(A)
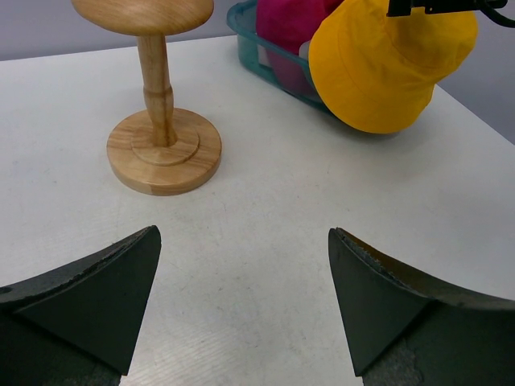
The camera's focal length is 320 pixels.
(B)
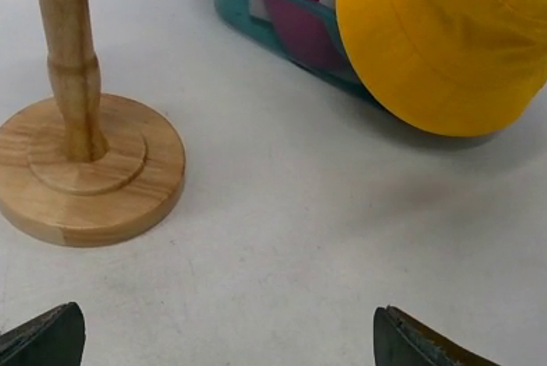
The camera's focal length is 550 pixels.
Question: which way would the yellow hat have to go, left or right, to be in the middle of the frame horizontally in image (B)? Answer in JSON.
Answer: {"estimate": "left"}

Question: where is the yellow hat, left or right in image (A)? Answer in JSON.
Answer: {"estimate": "right"}

